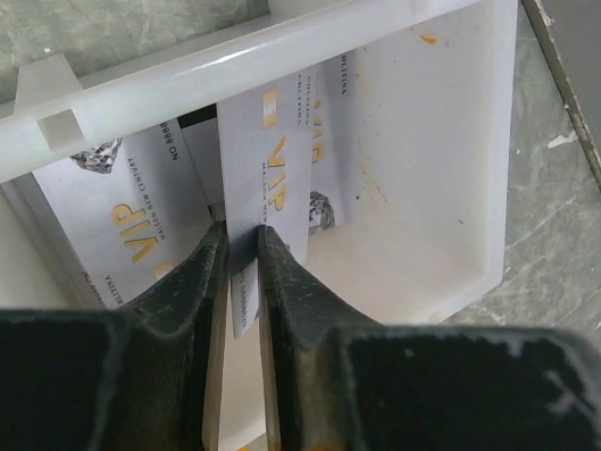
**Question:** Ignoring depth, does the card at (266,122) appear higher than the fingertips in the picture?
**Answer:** Yes.

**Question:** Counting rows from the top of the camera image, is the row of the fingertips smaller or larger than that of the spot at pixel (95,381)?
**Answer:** The row number is smaller for the fingertips.

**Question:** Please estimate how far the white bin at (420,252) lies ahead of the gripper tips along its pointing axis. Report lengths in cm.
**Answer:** Approximately 0.9 centimeters.

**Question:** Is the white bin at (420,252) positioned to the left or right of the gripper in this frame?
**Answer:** The answer is right.

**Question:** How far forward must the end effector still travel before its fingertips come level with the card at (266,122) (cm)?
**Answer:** 2.5 centimeters from the fingertips.

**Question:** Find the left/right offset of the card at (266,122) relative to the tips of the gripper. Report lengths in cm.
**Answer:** About 0.4 centimeters to the right.

